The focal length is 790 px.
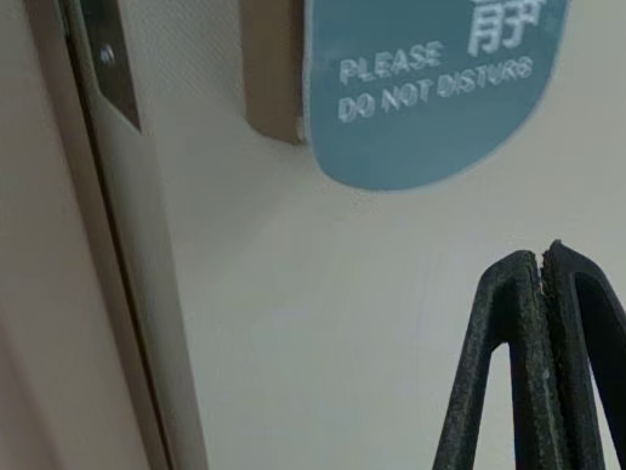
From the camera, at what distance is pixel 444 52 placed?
0.755ft

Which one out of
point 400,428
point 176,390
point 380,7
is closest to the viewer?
point 380,7

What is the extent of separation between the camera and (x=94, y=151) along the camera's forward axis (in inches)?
10.93

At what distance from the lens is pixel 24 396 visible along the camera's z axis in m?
0.324

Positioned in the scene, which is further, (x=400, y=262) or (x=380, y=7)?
(x=400, y=262)

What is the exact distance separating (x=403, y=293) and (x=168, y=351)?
112 mm

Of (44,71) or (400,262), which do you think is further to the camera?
(400,262)

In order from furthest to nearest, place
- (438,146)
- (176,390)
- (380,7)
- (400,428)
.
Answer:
(400,428)
(176,390)
(438,146)
(380,7)

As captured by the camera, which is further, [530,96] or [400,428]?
[400,428]

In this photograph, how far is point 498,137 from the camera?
26.3cm

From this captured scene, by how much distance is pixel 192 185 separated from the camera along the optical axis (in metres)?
0.272

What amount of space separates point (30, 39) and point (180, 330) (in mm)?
113

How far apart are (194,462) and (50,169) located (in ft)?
0.517

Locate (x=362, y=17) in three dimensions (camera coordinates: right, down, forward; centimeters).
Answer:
(1.3, -5.5, 21.0)

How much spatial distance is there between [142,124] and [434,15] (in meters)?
0.094

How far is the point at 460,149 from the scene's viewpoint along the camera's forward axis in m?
0.258

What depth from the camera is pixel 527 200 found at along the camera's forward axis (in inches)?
15.65

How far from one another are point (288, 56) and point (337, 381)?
0.189 m

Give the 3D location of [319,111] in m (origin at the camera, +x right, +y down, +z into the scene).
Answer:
(0.003, -0.033, 0.222)

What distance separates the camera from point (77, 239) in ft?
0.944

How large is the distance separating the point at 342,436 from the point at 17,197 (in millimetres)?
215

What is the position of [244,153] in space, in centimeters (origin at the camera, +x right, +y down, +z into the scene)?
(-2.1, -2.6, 27.6)

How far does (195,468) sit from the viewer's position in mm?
368
